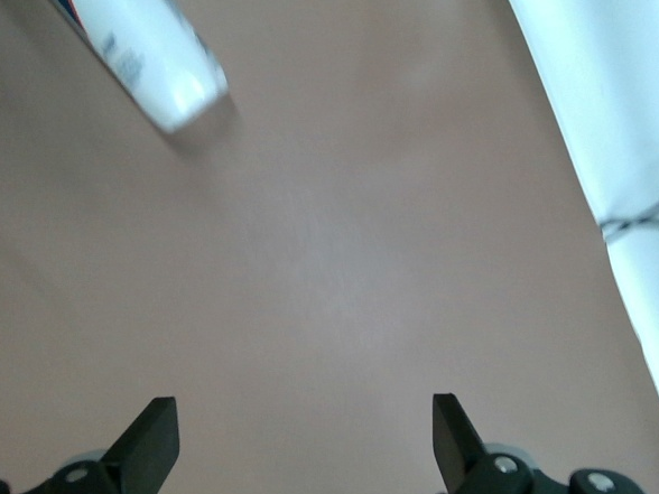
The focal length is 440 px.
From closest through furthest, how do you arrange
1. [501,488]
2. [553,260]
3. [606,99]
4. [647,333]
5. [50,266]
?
[501,488] → [50,266] → [606,99] → [553,260] → [647,333]

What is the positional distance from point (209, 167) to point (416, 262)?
0.249 m

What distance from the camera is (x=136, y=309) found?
429 millimetres

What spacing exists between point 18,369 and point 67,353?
4.4cm

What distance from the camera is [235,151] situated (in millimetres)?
423

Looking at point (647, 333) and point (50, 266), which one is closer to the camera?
point (50, 266)

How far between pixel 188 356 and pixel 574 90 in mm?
523

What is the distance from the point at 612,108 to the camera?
1.599 ft

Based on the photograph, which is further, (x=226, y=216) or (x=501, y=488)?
(x=226, y=216)

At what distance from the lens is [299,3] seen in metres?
0.410

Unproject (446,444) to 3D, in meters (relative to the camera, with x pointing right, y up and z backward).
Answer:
(0.035, -0.060, -0.130)

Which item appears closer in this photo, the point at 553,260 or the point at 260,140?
the point at 260,140

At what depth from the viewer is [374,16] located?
431mm

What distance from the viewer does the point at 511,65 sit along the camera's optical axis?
47.9 centimetres

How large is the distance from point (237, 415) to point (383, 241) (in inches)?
9.89

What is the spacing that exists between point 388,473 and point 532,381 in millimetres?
228

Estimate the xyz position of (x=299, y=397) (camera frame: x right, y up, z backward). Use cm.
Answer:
(-3.4, -17.1, -49.4)

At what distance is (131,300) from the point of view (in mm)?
426

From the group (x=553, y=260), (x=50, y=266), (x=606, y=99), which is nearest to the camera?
(x=50, y=266)

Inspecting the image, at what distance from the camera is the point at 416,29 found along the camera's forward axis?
0.444 meters

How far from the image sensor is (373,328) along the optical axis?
0.501 m

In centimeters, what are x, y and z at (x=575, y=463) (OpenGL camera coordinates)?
(36.3, -31.9, -63.2)

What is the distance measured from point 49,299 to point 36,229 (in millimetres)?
67
